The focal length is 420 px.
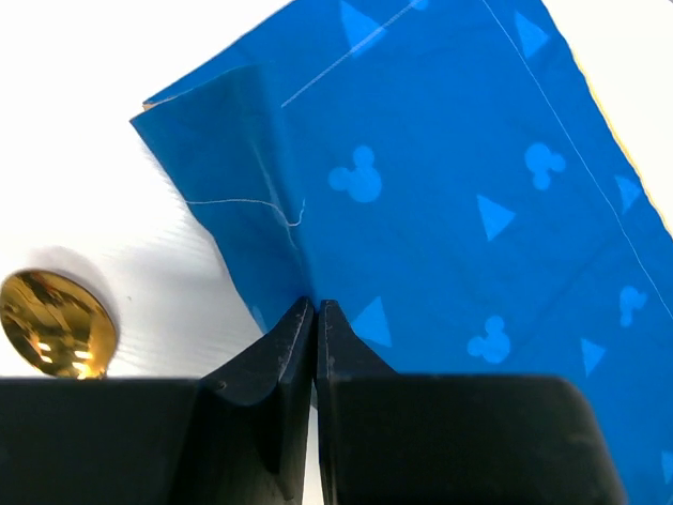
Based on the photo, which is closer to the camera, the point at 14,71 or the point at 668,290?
the point at 14,71

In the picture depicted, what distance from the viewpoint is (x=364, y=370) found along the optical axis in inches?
3.26

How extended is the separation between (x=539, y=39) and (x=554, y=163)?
0.092 m

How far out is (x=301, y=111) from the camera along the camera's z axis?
251 millimetres

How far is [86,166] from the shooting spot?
0.700ft

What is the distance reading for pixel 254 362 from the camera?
8.8cm

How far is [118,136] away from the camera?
8.59 inches

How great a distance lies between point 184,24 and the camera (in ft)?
0.748

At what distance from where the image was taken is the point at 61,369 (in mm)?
196

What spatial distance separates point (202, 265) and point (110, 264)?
0.154 feet

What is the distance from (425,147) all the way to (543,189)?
10.4 centimetres

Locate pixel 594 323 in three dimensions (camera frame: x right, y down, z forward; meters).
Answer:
(0.209, 0.058, 0.336)

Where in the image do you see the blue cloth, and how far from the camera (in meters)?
(445,178), 0.285 meters

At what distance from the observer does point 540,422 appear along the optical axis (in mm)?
31

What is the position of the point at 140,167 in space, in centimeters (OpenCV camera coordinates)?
(-10.5, -4.6, 22.3)

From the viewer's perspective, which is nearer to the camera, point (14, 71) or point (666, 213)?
point (14, 71)

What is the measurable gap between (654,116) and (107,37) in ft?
1.387

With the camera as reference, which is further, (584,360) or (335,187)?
(584,360)
